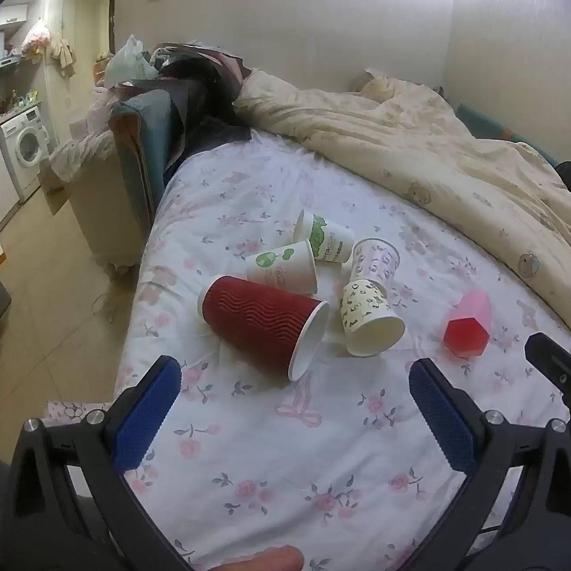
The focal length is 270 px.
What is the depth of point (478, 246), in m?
0.470
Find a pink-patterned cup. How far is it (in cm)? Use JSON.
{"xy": [376, 258], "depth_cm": 33.9}
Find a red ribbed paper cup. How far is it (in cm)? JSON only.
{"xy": [279, 328], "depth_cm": 23.8}
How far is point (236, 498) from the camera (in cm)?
17.5
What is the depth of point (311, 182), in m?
0.573
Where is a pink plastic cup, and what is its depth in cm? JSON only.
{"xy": [467, 336], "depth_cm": 29.4}
